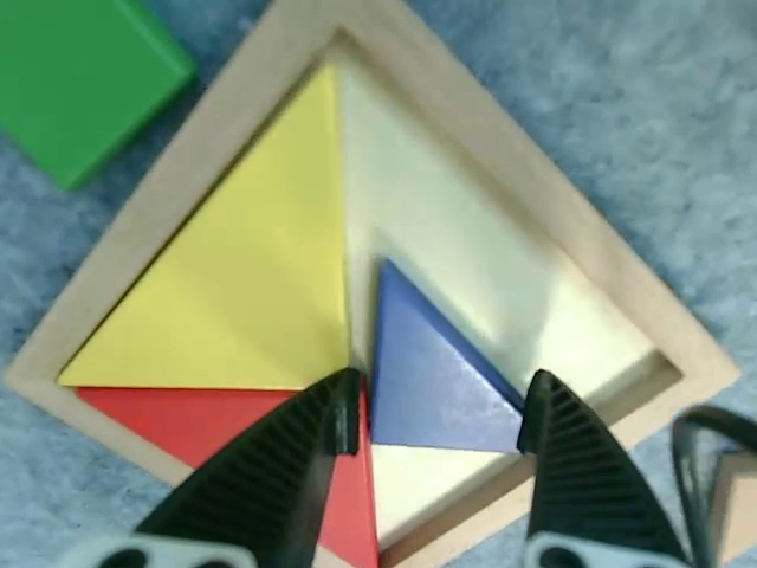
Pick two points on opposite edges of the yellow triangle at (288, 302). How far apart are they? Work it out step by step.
Actual size ≈ 4.3 cm
Edges: (190, 219), (348, 354)
Apparent size = √((348 - 190)² + (354 - 219)²) = 208 px
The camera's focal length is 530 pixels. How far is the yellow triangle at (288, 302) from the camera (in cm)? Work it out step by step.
Depth = focal length × actual size / apparent size = 530 × 4.3 / 208 = 11.0 cm
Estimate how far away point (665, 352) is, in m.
0.12
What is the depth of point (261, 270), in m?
0.11
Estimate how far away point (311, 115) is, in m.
0.10
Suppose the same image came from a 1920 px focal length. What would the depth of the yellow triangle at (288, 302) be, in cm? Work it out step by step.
Depth = focal length × actual size / apparent size = 1920 × 4.3 / 208 = 39.7 cm
